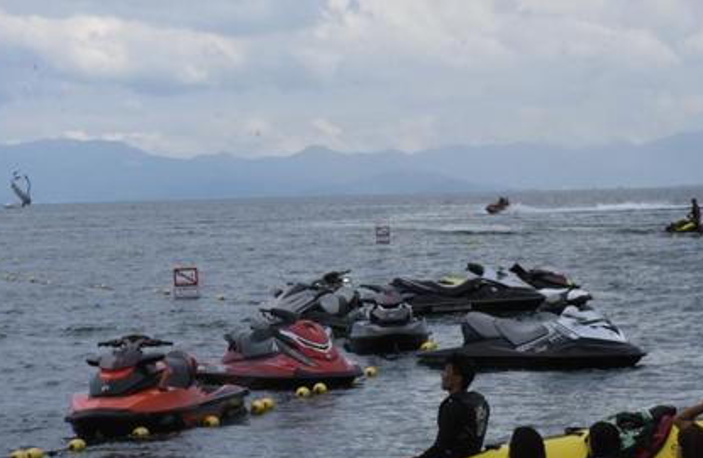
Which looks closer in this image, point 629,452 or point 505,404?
point 629,452

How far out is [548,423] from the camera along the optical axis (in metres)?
19.4

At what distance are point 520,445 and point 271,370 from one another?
430 inches

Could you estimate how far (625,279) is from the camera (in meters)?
49.5

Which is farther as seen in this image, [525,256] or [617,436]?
[525,256]

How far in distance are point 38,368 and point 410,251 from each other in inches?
1965

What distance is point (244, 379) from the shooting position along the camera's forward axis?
22.2 metres

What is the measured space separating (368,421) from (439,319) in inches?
612

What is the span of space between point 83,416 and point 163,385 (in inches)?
47.8

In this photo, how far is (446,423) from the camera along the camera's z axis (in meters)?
13.0

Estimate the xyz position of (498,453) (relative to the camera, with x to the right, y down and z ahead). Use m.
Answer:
(1.37, 2.09, 12.88)

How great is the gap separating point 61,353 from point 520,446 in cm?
2109

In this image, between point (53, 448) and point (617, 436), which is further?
point (53, 448)

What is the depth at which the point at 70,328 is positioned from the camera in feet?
122

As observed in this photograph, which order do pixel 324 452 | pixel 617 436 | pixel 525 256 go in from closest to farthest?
pixel 617 436 < pixel 324 452 < pixel 525 256

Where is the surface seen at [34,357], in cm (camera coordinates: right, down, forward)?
(-689, 278, 3037)

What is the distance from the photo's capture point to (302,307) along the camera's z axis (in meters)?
31.9

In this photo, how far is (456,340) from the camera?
3075 centimetres

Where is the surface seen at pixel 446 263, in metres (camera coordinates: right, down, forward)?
(4.41, 1.62, 64.65)

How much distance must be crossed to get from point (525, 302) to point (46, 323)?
13310mm

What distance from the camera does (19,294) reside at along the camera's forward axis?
5140cm

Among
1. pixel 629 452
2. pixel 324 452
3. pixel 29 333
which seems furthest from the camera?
pixel 29 333

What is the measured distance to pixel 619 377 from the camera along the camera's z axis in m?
23.5
